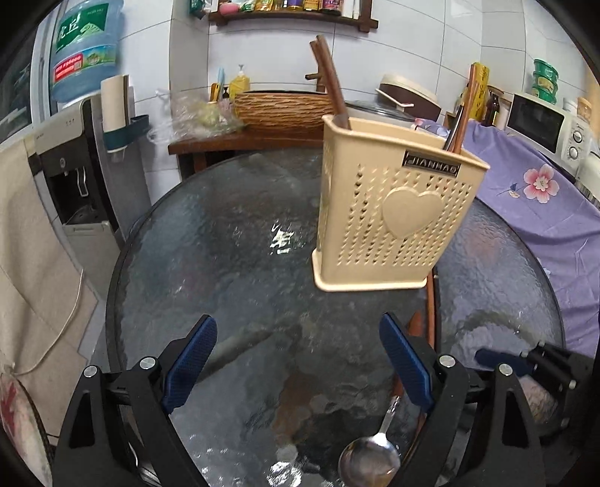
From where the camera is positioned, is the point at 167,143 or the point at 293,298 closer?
the point at 293,298

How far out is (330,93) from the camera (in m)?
0.159

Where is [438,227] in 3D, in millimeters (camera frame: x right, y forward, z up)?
(124, 179, 22)

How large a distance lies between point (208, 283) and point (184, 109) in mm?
706

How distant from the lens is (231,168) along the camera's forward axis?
0.459m

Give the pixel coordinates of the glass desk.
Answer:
[233, 240]

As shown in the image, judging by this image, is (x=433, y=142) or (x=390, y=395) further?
(x=433, y=142)

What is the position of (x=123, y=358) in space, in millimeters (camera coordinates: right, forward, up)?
(-164, 151, -100)

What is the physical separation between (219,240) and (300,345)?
0.558 ft

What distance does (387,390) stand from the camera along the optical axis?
15.5 centimetres

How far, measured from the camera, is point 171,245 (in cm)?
26.8

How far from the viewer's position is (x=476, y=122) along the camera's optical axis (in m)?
0.721

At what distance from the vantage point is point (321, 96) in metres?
0.622

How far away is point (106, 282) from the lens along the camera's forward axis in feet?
2.396

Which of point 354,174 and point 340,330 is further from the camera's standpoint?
point 340,330

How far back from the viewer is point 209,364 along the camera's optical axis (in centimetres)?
16.6

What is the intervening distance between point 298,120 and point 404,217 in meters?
0.636

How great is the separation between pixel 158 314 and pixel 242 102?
725 mm
